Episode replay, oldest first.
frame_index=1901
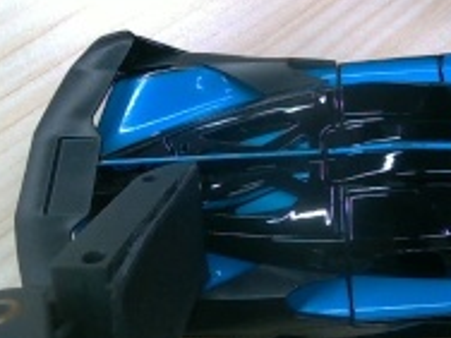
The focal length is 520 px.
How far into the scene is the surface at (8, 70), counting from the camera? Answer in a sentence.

The camera sees the surface at (8, 70) at a depth of 174 mm.

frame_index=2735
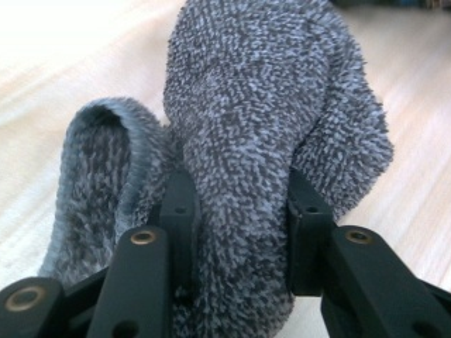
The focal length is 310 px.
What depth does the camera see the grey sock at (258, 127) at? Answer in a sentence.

The grey sock at (258, 127) appears at a camera distance of 79 mm.

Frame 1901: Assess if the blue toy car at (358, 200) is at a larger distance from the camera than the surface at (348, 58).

No.

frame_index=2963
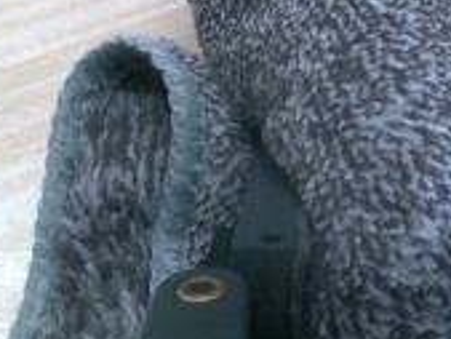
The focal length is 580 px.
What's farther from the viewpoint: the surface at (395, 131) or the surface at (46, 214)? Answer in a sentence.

Of the surface at (395, 131) and the surface at (46, 214), the camera is farther from the surface at (46, 214).

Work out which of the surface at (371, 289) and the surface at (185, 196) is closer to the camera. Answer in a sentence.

Weighing the surface at (371, 289) against the surface at (185, 196) for camera distance, the nearer is the surface at (371, 289).

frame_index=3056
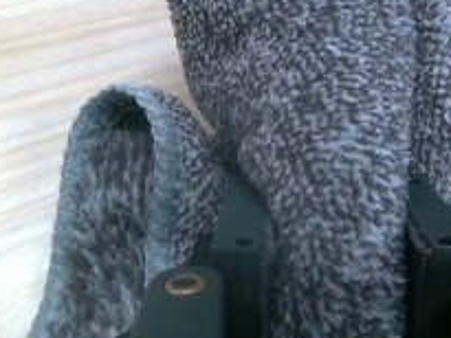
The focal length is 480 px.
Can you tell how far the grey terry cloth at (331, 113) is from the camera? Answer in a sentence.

By my estimate, the grey terry cloth at (331, 113) is 76 mm from the camera.

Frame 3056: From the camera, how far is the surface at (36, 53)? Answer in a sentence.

The distance between the lens and the surface at (36, 53) is 144 mm.

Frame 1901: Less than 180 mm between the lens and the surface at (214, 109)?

Yes.

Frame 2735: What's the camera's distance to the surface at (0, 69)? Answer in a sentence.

The photo places the surface at (0, 69) at a depth of 129 mm.

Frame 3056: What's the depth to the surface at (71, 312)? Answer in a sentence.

From the lens, the surface at (71, 312) is about 103 mm away.

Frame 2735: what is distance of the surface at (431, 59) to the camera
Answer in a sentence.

The surface at (431, 59) sits 176 mm from the camera.

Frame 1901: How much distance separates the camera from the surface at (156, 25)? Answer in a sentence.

The depth at the surface at (156, 25) is 173 mm.

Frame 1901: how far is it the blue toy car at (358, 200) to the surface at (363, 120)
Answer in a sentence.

The surface at (363, 120) lies at a distance from the blue toy car at (358, 200) of about 16 mm.

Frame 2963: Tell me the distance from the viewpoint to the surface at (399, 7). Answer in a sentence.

Seen from the camera, the surface at (399, 7) lies at a depth of 78 mm.

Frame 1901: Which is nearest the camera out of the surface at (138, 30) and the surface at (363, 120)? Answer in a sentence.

Comparing the surface at (138, 30) and the surface at (363, 120), the smaller distance from the camera belongs to the surface at (363, 120).

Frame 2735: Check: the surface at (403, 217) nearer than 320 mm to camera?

Yes.

